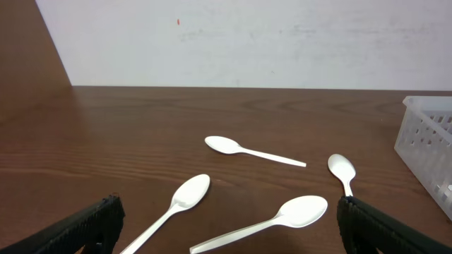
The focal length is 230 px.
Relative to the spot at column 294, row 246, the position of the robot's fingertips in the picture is higher.
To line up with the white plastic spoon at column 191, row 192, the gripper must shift left.
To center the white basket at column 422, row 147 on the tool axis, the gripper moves 261 millimetres to the right and 86 millimetres down.
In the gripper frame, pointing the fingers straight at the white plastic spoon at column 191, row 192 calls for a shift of 48 millimetres to the left and 140 millimetres down.
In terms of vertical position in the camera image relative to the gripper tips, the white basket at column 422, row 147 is further up.
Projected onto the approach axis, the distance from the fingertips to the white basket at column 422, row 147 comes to 190 millimetres.
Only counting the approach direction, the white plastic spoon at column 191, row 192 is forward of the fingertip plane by 164 millimetres.
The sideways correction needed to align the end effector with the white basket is 261 millimetres to the right.
